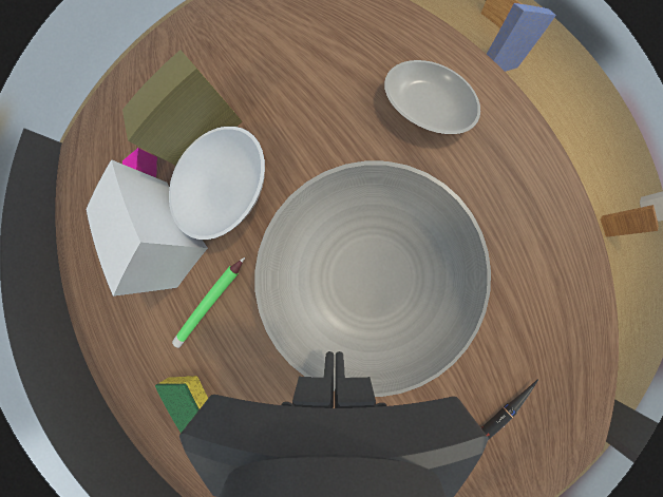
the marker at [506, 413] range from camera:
6 inches.
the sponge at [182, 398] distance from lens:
7 inches.
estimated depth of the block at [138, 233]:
5 inches.
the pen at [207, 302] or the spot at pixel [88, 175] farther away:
The spot at pixel [88, 175].
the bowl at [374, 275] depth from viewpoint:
7 inches.
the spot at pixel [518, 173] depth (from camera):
7 inches.
